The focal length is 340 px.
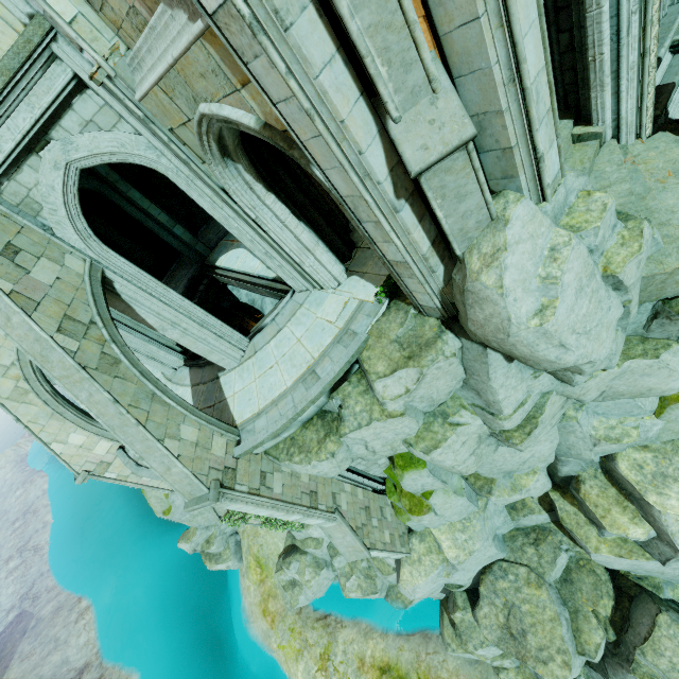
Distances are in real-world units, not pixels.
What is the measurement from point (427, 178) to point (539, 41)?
1.76 m

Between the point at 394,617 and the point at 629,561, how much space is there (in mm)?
12891

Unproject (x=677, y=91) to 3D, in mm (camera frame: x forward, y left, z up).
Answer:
(8586, -8546, 6265)

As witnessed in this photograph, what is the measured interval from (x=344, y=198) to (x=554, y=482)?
42.8ft

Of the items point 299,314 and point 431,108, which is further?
point 299,314

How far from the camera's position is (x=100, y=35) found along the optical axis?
5.47 metres

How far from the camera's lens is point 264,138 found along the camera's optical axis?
16.2 feet

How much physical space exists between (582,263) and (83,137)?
29.0ft

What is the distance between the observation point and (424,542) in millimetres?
13820

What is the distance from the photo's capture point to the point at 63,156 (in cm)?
642

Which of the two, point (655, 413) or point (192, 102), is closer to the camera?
point (192, 102)

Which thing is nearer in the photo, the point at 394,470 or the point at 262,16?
the point at 262,16

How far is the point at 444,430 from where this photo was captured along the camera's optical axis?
8.05 meters

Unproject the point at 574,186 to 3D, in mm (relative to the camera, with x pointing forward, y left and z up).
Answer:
(5156, -3569, 2328)

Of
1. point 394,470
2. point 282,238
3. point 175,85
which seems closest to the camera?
point 175,85

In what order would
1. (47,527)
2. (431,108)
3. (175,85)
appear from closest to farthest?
(431,108)
(175,85)
(47,527)

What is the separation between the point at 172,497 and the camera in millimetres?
21688

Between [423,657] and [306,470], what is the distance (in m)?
14.9

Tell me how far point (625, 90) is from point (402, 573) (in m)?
16.4

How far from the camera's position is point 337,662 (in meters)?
18.0

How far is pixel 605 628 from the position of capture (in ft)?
35.6

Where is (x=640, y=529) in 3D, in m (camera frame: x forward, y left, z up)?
(9.41, -8.33, -5.28)

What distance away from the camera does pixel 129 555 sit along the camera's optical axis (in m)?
34.4
